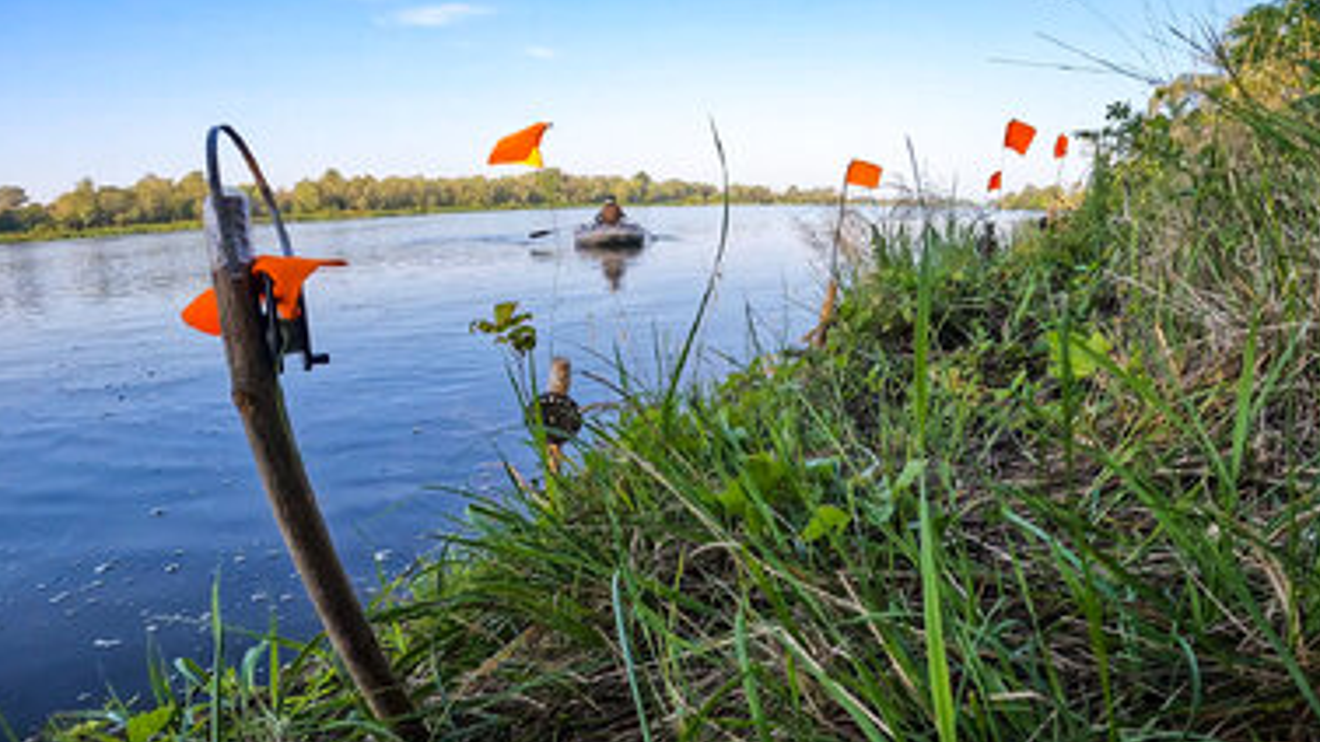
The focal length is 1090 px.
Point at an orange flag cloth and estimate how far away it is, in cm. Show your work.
Position in the image: (281, 292)
Opposite edges: (187, 320), (341, 260)
Span in pixels = √((341 - 187)² + (320 - 260)²) = 165 px
Actual span ≈ 11.9 cm
Depth = focal length · actual span / span in pixels = 1090 · 11.9 / 165 = 78.6 cm
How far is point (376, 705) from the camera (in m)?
0.92
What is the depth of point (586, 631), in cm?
106.3
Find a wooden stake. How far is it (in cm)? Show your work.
Position in the image: (288, 467)
Opposite edges: (204, 208), (407, 740)
Span in pixels = √((407 - 204)² + (740 - 208)²) = 569 px
Actual span ≈ 42.3 cm
Depth = focal length · actual span / span in pixels = 1090 · 42.3 / 569 = 81.0 cm
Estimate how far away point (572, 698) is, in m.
1.00
